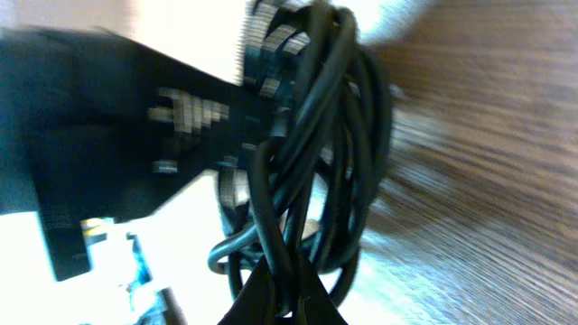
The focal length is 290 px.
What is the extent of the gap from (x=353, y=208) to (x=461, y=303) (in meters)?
0.054

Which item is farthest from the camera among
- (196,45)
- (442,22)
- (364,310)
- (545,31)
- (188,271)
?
(188,271)

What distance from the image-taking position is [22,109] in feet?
0.225

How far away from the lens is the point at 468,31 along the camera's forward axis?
0.099m

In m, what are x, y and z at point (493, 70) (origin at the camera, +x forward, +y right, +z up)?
(0.094, 0.067, 0.029)

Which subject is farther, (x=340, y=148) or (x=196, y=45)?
(x=196, y=45)

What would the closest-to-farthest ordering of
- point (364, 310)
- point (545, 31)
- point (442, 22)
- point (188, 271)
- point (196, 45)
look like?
point (545, 31) < point (442, 22) < point (364, 310) < point (196, 45) < point (188, 271)

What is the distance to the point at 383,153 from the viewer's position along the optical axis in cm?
10.3

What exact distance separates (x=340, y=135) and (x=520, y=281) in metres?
0.073

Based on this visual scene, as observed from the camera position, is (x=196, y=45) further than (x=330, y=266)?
Yes

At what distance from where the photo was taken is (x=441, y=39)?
0.106 meters

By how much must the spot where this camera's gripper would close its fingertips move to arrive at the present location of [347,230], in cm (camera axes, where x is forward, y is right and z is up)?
(1.0, 2.2, 1.0)

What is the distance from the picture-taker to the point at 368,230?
0.456 feet

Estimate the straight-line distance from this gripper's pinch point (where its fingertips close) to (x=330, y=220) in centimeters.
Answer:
2.2

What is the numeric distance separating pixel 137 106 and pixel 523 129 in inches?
4.60

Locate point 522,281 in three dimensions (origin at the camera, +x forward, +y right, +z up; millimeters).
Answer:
(91, 74, -38)

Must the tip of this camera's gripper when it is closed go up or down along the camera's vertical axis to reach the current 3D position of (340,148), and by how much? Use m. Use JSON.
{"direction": "up", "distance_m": 0.039}

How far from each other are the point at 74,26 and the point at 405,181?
2.292 ft

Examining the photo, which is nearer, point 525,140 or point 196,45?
point 525,140

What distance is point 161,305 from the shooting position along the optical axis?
442 mm

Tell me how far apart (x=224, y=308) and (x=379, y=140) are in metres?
0.264

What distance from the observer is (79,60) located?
0.072 metres

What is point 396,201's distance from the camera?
0.126 metres

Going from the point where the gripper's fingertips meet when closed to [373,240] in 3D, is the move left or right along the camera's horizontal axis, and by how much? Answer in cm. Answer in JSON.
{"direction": "right", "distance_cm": 4.1}

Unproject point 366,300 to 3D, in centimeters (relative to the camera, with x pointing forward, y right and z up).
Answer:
(14.3, 3.9, -6.8)

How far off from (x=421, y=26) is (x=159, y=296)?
50.2 centimetres

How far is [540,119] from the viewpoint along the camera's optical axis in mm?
85
